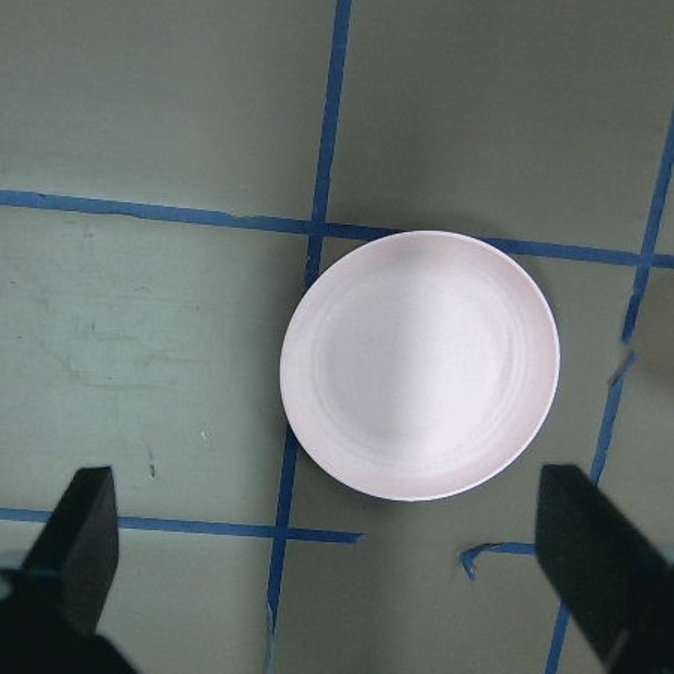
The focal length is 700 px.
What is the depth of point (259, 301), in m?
0.50
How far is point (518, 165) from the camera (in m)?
0.49
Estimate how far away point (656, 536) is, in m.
0.56
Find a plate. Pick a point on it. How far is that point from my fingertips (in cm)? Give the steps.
Where the fingertips would meet: pixel (324, 482), depth ≈ 15.9 cm
Plate: pixel (420, 360), depth ≈ 51.5 cm
Ahead = object depth - fingertip depth = 51.5 - 15.9 = 35.6 cm
Right of the fingertips ≈ 9.6 cm
Down from the fingertips ≈ -0.3 cm
Total distance = √(ahead² + right² + down²) = √(35.6² + 9.6² + (-0.3)²) = 36.9 cm
